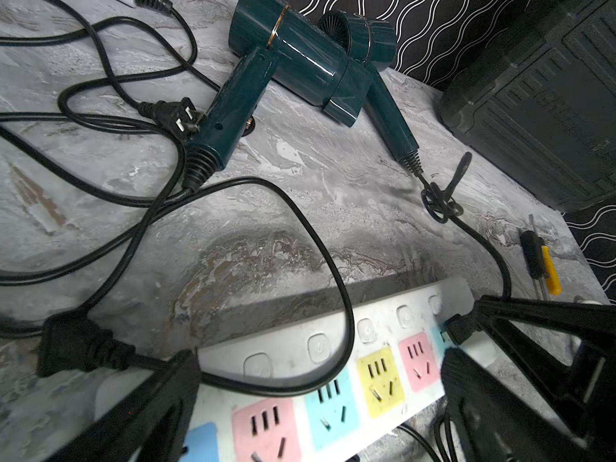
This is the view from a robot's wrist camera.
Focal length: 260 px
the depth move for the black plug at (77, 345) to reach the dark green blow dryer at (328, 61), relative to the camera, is farther
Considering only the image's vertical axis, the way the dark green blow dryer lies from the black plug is up.
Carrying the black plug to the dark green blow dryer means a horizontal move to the right in the frame.
